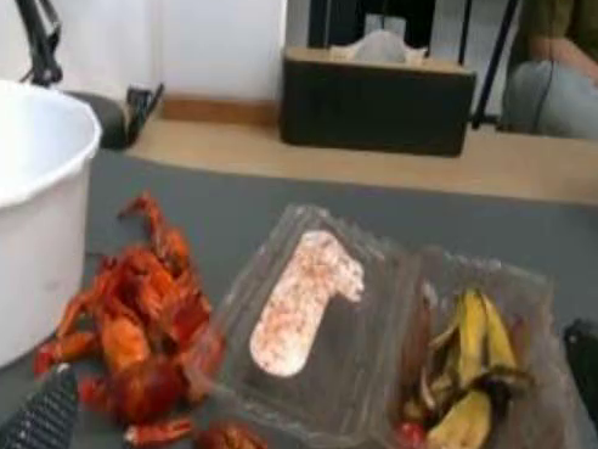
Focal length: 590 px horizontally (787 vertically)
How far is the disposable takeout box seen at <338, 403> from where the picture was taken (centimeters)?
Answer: Looks like 32.7 centimeters.
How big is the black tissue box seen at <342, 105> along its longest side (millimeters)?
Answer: Probably 224 millimeters.
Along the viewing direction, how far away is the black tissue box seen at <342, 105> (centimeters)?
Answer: Looks like 70.5 centimeters.
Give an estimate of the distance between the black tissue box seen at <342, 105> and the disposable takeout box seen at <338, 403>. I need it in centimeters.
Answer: Approximately 44.0 centimeters.
